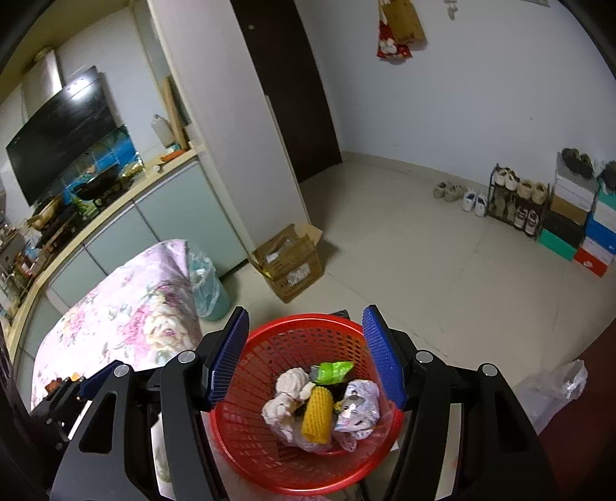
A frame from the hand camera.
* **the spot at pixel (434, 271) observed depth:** 102.7 cm.
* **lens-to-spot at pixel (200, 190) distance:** 108.3 cm.
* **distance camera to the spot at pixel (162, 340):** 27.5 cm.
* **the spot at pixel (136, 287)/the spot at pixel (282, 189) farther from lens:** The spot at pixel (282, 189).
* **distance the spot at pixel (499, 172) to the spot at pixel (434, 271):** 76.7 cm.
